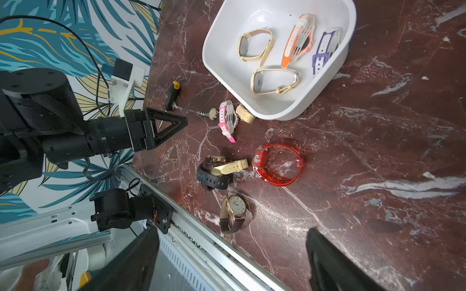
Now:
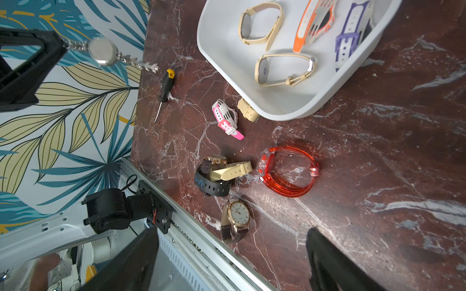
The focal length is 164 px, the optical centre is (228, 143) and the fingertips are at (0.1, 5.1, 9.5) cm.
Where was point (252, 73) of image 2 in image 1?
[248, 84]
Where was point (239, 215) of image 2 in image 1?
[237, 207]
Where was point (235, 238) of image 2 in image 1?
[232, 229]
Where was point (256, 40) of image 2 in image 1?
[252, 58]
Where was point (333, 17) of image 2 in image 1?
[312, 42]
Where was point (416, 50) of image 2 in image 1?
[372, 67]
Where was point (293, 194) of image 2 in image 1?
[283, 185]
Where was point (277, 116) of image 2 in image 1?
[268, 115]
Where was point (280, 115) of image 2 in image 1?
[270, 115]
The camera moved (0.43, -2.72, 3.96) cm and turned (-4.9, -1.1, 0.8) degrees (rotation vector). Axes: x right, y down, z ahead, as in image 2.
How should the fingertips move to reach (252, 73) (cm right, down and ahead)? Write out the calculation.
Same point in image 1: (248, 84)
Lens distortion: small
With the camera's turn undone = (248, 84) rotated by (4.9, 1.1, -0.8) degrees = (251, 67)
Shift in y = 67 - 73 = -6 px, too small to triangulate
Depth by eye ~ 28.0 cm
Right of the camera ~ 4.0 cm
Down from the camera ~ -11.1 cm
Offset = (right, down, depth) - fingertips = (4.0, -11.1, 28.0) - (0.1, 5.1, 9.5) = (3.9, -16.2, 18.5) cm
Would closing now pinch that exact spot? no
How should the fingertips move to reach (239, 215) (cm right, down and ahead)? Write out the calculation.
Same point in image 1: (237, 207)
Lens distortion: small
With the camera's turn undone = (237, 207) rotated by (4.9, 1.1, -0.8) degrees = (241, 191)
Shift in y = 191 - 215 = -24 px
Pixels from centre = 191 - 143 = 48 px
Depth = (focal length * move down - pixels from centre * move ahead) / shift = (164 * (-2.72) - 48 * 3.96) / (-24) = (-446.08 - 190.08) / (-24) = -636.16 / (-24) = 26.5 cm
Right of the camera ~ 1.8 cm
Down from the camera ~ 11.0 cm
Offset = (right, down, depth) - fingertips = (1.8, 11.0, 26.5) - (0.1, 5.1, 9.5) = (1.7, 5.9, 17.0) cm
Would closing now pinch that exact spot? no
